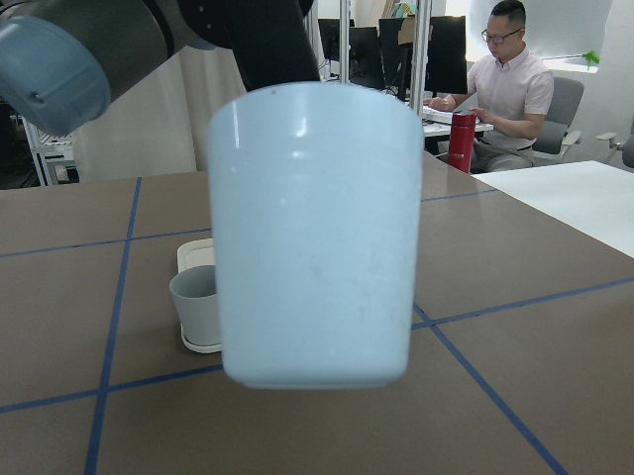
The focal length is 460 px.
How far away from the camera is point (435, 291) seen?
67.2cm

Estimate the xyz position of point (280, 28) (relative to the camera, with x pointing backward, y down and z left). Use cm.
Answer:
(-17.6, -8.0, 1.4)

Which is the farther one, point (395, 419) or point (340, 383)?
point (395, 419)

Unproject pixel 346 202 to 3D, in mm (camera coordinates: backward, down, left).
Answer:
(-135, -10, -8)

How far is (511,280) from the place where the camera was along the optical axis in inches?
27.28

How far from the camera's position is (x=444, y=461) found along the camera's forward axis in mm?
413

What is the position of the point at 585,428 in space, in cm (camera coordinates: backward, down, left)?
(-44.1, 18.7, -25.9)

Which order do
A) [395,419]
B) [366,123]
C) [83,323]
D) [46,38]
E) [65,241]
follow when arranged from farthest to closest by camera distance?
[65,241] → [83,323] → [395,419] → [46,38] → [366,123]

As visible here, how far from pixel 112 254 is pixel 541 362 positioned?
687mm

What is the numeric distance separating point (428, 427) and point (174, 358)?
11.84 inches

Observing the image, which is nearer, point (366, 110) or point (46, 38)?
point (366, 110)

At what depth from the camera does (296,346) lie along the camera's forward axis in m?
0.134

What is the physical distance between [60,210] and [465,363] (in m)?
0.896

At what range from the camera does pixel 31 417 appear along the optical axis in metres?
0.470

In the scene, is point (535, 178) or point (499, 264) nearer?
point (499, 264)

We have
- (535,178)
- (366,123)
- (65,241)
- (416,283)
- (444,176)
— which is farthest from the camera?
(535,178)

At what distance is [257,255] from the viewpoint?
0.138 metres

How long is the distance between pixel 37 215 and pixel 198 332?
0.656 m

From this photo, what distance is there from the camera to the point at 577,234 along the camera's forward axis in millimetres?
834

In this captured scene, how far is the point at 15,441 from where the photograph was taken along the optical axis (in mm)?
442

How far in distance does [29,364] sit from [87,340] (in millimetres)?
67

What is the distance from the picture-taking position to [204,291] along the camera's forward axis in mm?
582

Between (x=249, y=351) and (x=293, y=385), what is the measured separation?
0.017 m
